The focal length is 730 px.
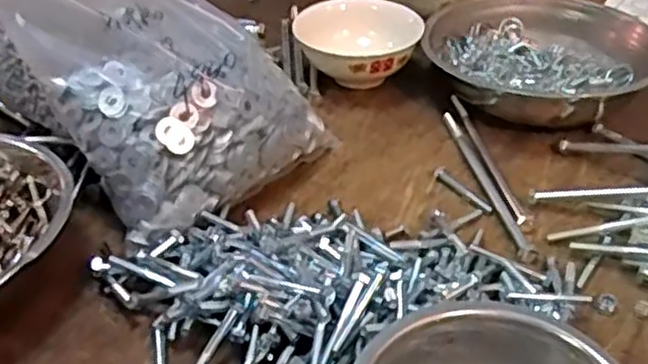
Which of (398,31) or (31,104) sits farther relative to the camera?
(398,31)

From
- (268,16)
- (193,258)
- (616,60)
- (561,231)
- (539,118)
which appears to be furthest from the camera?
(268,16)

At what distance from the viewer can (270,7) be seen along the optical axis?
1.032 m

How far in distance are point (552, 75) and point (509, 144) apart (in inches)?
6.22

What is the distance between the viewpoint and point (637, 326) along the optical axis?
1.791 ft

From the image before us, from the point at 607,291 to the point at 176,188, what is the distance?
14.05 inches

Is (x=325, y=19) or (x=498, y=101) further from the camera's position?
(x=325, y=19)

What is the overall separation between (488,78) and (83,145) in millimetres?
432

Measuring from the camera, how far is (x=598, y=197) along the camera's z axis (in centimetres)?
65.8

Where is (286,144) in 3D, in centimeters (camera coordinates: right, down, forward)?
(-3.3, -3.3, 66.8)

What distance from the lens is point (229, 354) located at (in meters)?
0.527

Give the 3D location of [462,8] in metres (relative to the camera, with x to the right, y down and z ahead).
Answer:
(0.165, -0.206, 0.870)

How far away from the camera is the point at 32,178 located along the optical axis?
0.619m

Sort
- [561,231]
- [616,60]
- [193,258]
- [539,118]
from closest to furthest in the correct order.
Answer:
[193,258]
[561,231]
[539,118]
[616,60]

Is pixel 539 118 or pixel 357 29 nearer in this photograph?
pixel 539 118

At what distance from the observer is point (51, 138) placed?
0.705 m

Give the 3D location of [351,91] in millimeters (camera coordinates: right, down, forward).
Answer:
(32, -102, 839)

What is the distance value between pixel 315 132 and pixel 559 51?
1.194 ft

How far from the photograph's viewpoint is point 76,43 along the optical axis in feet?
2.142

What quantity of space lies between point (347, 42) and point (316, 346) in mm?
459

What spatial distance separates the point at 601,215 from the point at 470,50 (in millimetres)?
296

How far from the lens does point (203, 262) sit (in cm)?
56.0

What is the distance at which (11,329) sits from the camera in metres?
0.541
